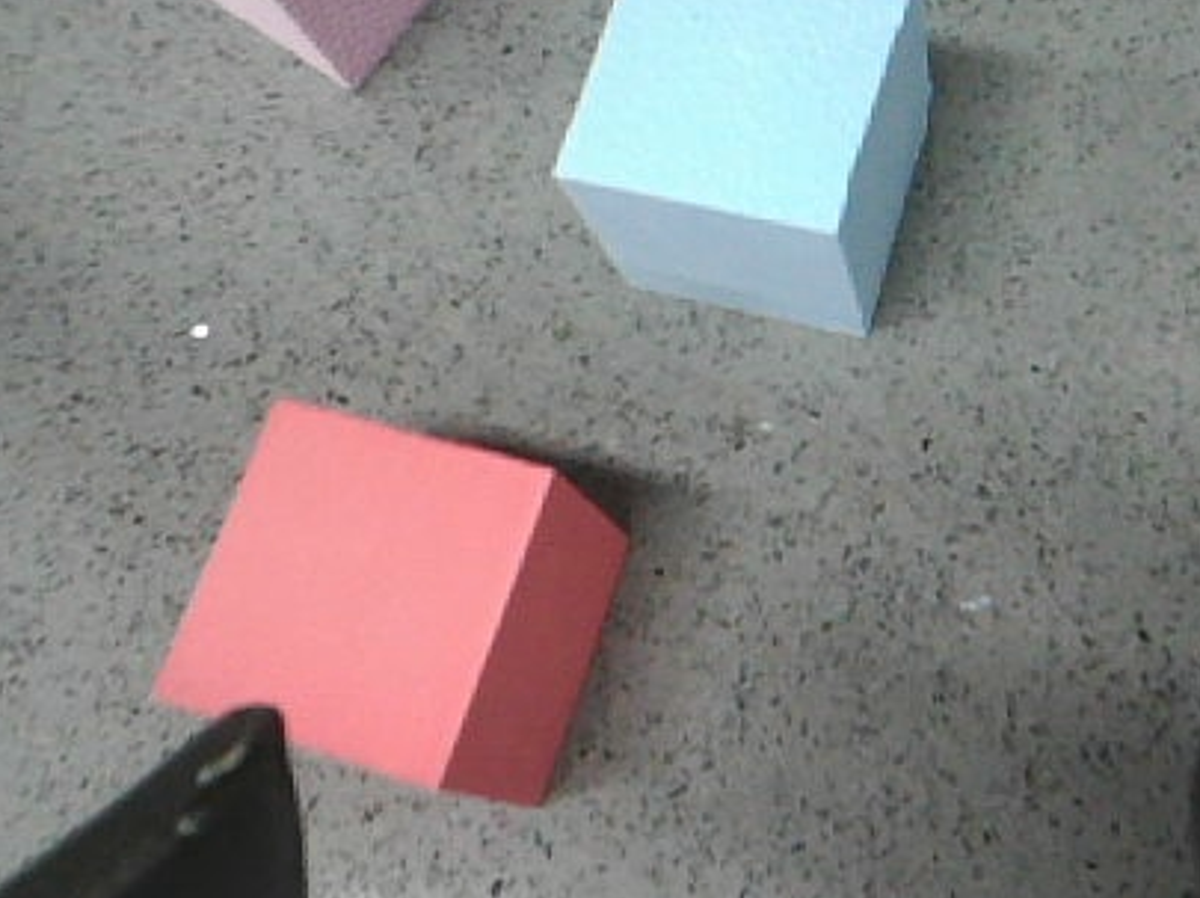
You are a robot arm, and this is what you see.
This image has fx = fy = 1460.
[request] Quick one: is the block at pixel [404, 588] under 200 mm wide?
[1] Yes
[2] No
[reply] 1
[request] What's the depth of the block at pixel [404, 588] in this frame?
[1] 453 mm
[2] 271 mm
[reply] 2
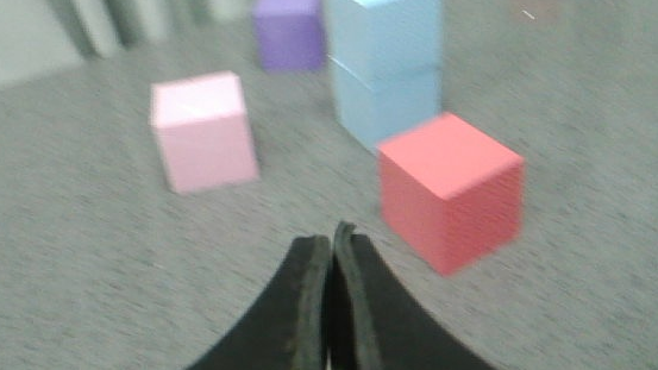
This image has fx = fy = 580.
[request] What's the depth of the block at pixel [451, 182] in this frame?
[1] 85 mm
[2] 205 mm
[3] 132 mm
[4] 319 mm
[reply] 4
